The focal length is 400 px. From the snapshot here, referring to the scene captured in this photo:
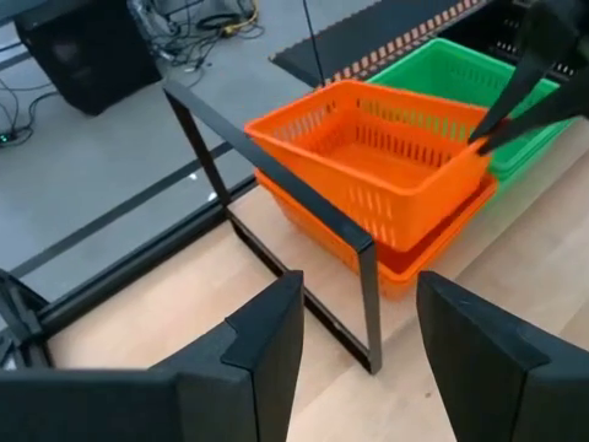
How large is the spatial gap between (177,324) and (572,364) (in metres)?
0.363

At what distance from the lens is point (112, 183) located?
1945 millimetres

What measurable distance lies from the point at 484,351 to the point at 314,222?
0.234m

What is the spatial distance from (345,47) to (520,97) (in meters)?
2.387

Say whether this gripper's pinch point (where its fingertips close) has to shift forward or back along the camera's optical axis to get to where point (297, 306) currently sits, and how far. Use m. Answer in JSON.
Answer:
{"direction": "back", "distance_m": 0.020}

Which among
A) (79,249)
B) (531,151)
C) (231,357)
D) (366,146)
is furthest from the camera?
(79,249)

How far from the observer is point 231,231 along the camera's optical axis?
0.437 m

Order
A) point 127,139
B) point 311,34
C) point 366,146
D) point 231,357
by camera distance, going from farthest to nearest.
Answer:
1. point 311,34
2. point 127,139
3. point 366,146
4. point 231,357

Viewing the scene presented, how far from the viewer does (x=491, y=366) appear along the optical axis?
0.216ft

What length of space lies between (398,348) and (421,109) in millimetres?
197

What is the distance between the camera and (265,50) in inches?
99.50

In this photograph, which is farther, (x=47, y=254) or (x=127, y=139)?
(x=127, y=139)

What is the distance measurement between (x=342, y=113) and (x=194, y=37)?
273.5cm

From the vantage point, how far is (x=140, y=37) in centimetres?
228.4

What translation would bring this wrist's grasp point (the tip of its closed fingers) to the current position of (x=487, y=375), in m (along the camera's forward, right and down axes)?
(-0.041, 0.015, 0.007)

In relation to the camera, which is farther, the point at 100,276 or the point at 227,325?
the point at 100,276

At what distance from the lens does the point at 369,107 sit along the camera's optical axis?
35.7 centimetres

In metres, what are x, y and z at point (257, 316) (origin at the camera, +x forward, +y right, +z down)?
(0.079, -0.007, 0.019)

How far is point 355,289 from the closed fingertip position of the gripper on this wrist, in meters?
0.213

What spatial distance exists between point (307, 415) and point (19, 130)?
266.3cm

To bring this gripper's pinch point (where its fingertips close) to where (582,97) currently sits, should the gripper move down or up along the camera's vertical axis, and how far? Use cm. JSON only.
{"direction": "up", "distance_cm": 8.8}

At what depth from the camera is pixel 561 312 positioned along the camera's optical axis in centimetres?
31.5

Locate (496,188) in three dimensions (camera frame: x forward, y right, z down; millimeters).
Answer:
(289, 153, -25)

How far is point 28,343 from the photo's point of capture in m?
0.369

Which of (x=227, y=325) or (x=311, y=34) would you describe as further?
(x=311, y=34)

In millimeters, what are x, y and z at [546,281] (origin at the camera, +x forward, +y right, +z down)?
(334, 224, 54)

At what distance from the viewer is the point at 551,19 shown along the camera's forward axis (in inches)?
8.16
